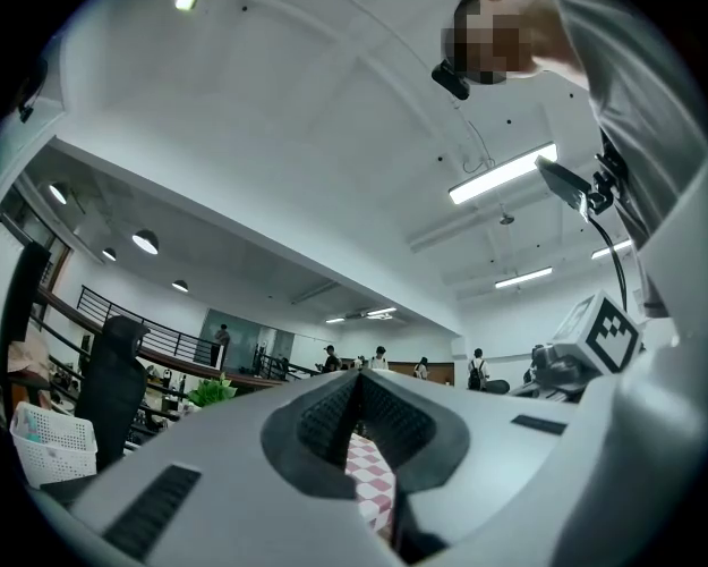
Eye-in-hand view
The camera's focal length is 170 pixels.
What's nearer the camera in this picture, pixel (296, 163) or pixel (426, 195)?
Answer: pixel (296, 163)
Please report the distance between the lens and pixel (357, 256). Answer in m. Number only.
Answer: 2.19
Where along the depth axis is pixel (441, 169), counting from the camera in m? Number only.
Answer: 2.00
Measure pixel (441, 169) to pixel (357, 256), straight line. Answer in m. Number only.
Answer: 1.75
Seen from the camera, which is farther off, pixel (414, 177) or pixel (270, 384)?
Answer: pixel (414, 177)
